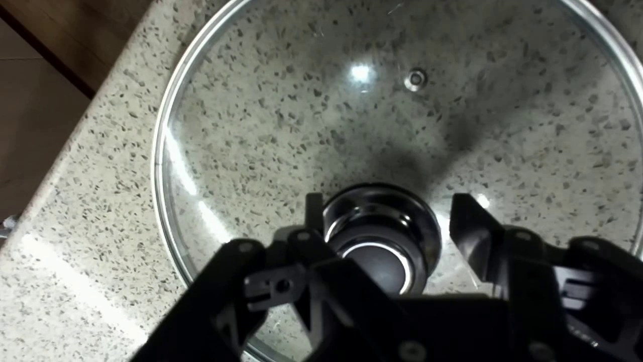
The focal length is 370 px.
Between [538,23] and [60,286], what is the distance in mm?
350

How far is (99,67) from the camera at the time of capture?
1148 millimetres

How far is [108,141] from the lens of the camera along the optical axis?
0.747ft

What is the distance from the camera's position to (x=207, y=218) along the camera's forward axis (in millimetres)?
232

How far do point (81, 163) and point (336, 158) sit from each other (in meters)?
0.167

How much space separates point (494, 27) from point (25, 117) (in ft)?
3.487

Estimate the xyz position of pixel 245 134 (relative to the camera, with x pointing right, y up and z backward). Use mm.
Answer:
(-44, 27, -208)

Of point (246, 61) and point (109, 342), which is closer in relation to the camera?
point (246, 61)

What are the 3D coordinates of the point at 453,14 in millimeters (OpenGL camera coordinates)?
(59, 76, -168)

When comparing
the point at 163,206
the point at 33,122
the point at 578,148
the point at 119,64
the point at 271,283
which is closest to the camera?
the point at 271,283

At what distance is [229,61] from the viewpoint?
195 mm

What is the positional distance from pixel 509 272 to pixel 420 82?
0.110 metres

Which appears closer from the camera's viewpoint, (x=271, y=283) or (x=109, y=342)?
(x=271, y=283)

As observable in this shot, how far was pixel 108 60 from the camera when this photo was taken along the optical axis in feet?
3.724

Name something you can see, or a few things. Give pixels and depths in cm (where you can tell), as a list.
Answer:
- knob (381, 268): 16.1 cm
- glass lid (366, 138)
- table (110, 201): 24.3 cm

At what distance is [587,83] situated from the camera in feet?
0.548

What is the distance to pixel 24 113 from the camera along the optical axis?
34.83 inches

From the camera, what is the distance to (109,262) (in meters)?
0.262
